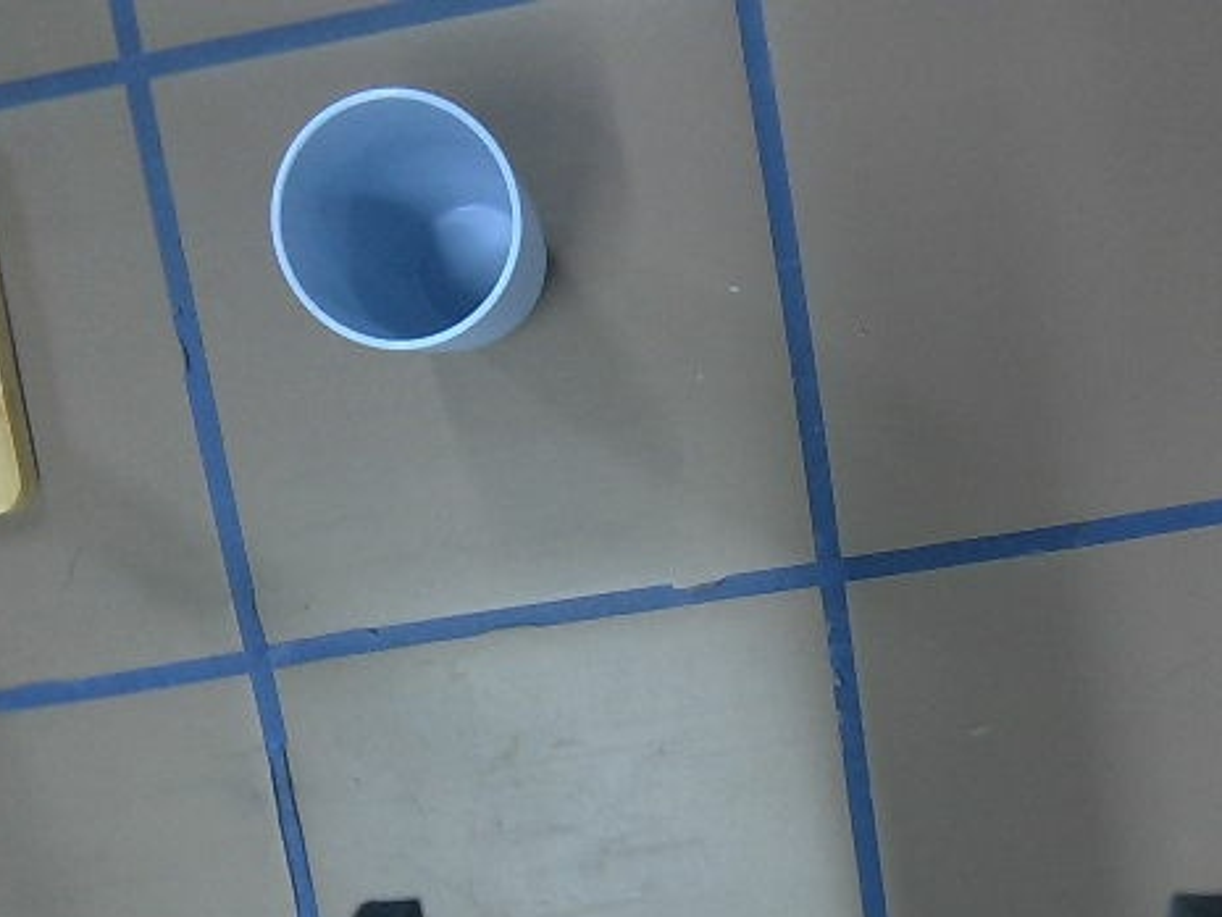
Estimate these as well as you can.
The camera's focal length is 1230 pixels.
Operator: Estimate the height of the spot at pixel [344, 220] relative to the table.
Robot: 5.8 cm
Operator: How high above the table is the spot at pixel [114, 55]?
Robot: 0.0 cm
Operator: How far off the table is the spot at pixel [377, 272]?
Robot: 3.4 cm
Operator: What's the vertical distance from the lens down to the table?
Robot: 49.1 cm
